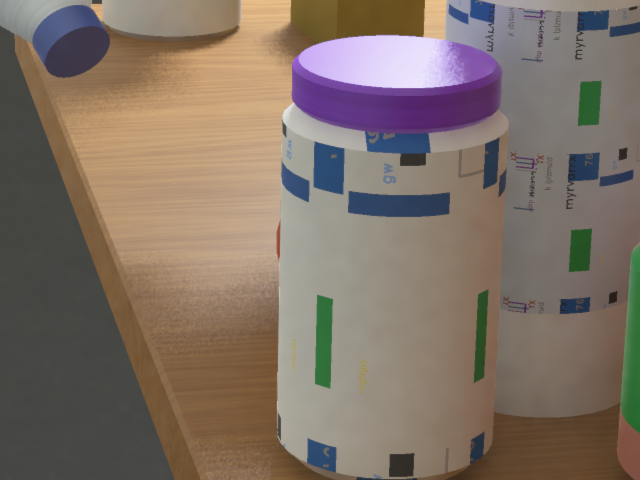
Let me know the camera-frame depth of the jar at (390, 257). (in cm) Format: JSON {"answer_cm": 74.8}
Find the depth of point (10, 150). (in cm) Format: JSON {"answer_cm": 370.8}
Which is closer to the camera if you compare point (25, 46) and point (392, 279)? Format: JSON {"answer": "point (392, 279)"}
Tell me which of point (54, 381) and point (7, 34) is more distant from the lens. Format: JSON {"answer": "point (7, 34)"}
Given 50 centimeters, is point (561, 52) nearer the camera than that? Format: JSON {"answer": false}
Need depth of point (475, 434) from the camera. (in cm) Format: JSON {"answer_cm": 78.5}
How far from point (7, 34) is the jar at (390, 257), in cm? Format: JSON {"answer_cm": 370.6}
